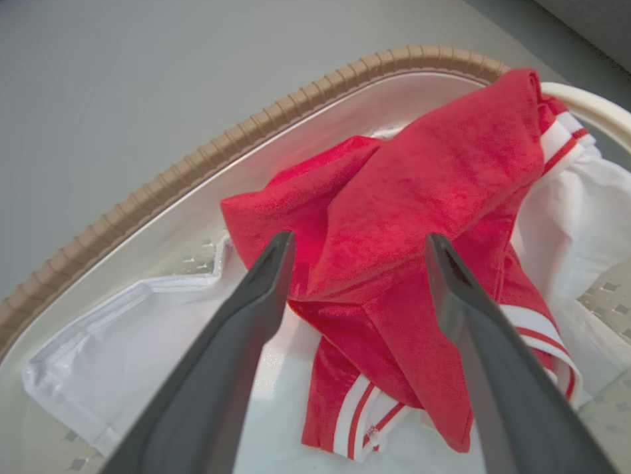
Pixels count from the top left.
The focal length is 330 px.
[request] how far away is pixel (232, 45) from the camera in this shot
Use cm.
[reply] about 34.0cm
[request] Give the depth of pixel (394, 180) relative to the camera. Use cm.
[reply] about 12.1cm
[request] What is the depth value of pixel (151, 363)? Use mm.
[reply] about 180mm
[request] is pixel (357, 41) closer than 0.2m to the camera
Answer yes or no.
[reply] no
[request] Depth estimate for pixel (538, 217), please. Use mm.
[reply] about 151mm
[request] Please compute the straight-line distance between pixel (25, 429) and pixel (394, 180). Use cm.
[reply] about 17.7cm
